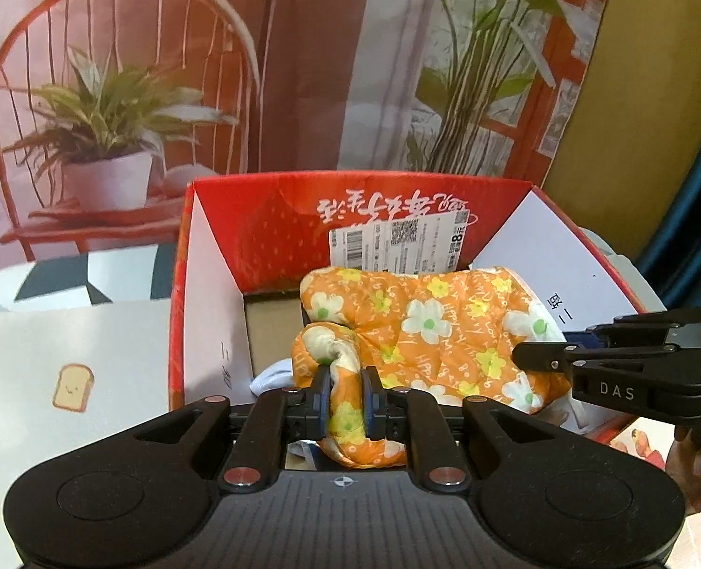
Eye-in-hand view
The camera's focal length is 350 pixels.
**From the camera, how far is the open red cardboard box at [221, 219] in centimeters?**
23.6 centimeters

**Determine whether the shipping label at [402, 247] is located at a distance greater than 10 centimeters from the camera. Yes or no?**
Yes

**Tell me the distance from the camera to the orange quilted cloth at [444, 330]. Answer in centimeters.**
23.1 centimeters

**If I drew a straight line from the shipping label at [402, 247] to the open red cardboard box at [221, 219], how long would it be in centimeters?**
15.3 centimeters

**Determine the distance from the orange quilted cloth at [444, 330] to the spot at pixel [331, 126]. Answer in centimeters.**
31.6 centimeters

